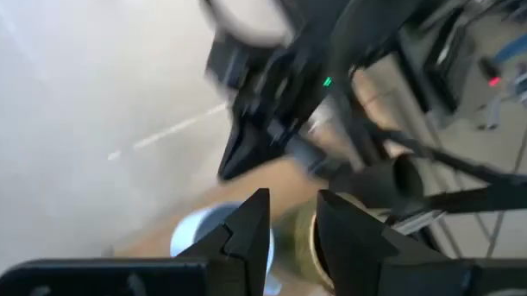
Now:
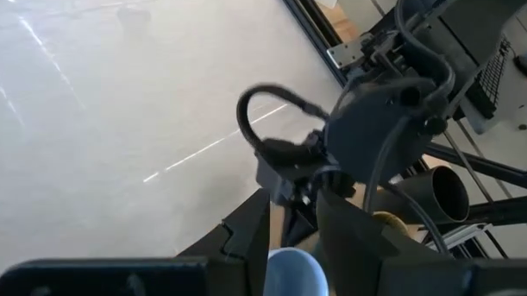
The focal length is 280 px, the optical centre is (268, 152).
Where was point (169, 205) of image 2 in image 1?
[123, 182]
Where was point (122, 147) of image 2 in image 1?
[71, 115]
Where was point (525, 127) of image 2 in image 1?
[484, 127]
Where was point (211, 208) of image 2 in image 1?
[169, 186]
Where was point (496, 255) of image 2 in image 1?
[446, 243]
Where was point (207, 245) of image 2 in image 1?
on the gripper
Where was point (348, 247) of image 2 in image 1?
on the gripper
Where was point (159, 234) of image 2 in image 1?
[109, 211]
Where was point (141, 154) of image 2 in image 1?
[94, 124]
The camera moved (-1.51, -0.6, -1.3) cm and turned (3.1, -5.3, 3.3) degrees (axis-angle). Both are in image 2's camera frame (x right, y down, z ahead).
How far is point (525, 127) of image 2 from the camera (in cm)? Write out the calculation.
Match in image 1: (484, 127)
Lens distortion: small
With the camera's turn undone = (484, 127) rotated by (-3.1, 5.3, -3.3) degrees = (526, 127)
Disparity in x = 526 − 525 = 1 px, too small to triangulate
Depth by eye ≈ 261.7 cm
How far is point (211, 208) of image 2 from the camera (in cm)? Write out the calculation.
Match in image 1: (169, 186)
Lens distortion: small
With the camera's turn undone = (169, 186) rotated by (-3.1, 5.3, -3.3) degrees = (199, 205)
Disparity in x = 199 − 211 = -12 px
Pixels from centre = 199 − 268 = -69 px
Depth = (focal length × move right − pixels from centre × move ahead) / disparity = (280 × (-1.51) − (-69) × (-1.3)) / (-12) = (-422.8 − 89.7) / (-12) = -512.5 / (-12) = 42.7 cm
